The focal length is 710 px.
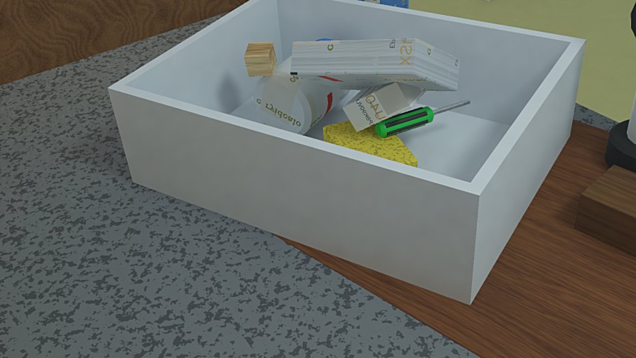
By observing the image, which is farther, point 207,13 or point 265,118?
point 207,13

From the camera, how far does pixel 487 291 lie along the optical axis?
631mm

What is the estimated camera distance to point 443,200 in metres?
0.57

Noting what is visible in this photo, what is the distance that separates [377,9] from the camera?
85.1cm

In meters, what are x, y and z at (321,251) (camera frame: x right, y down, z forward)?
(0.004, 0.069, 0.688)

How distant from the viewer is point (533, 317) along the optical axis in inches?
23.75

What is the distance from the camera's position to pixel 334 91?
0.84 meters

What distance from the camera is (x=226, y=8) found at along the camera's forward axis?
3.853 feet

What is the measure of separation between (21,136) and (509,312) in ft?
2.08

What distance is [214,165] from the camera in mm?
706

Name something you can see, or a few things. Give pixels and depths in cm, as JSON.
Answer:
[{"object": "screwdriver", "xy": [412, 119], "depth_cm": 76.2}, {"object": "cube", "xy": [260, 59], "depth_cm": 79.2}, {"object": "box", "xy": [375, 64], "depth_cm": 68.1}]

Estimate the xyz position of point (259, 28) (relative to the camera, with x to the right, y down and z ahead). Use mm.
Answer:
(-75, -191, 910)

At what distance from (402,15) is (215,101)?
24.7 cm

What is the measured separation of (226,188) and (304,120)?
146 mm

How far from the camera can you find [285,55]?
969 mm

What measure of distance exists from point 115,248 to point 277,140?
0.686 feet

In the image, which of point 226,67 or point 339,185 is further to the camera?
point 226,67

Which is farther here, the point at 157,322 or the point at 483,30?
the point at 483,30
